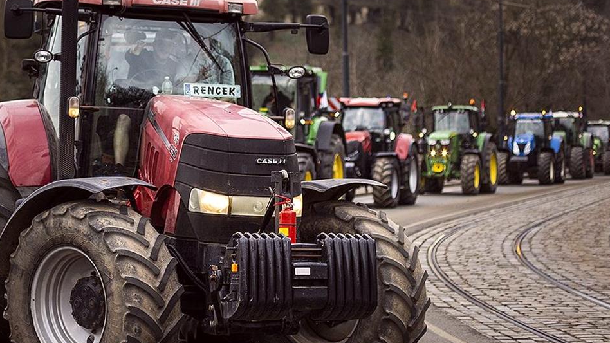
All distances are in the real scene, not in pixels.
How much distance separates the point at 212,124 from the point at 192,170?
338mm

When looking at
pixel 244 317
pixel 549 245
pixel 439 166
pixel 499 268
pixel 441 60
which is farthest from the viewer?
pixel 441 60

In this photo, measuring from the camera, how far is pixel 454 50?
6165 centimetres

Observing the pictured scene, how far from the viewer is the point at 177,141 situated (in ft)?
25.8

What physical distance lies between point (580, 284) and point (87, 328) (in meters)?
8.45

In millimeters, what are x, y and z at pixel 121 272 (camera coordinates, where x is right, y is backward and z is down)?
(-1047, -7047, 576)

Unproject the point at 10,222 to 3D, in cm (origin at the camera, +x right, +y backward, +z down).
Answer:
(-195, -820, 34)

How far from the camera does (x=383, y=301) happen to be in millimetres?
7663

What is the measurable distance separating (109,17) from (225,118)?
1495 millimetres

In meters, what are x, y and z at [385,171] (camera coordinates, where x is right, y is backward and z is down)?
(1.84, -28.16, 0.00)

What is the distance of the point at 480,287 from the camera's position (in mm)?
14333

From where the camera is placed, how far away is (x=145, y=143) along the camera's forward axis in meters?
8.47

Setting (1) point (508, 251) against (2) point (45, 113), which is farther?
(1) point (508, 251)

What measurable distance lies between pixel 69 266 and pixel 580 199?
2587cm

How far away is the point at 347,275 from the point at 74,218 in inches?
67.5

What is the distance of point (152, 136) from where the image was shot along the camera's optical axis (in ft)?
27.3

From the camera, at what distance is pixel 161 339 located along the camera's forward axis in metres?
7.01

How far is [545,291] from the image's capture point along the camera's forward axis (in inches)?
551

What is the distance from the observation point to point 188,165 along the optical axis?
7.71 metres

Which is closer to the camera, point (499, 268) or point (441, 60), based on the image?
point (499, 268)

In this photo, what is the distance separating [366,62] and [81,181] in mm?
55900

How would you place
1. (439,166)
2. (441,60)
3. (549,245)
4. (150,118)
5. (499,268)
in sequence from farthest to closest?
(441,60), (439,166), (549,245), (499,268), (150,118)

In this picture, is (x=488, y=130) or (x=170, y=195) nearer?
(x=170, y=195)
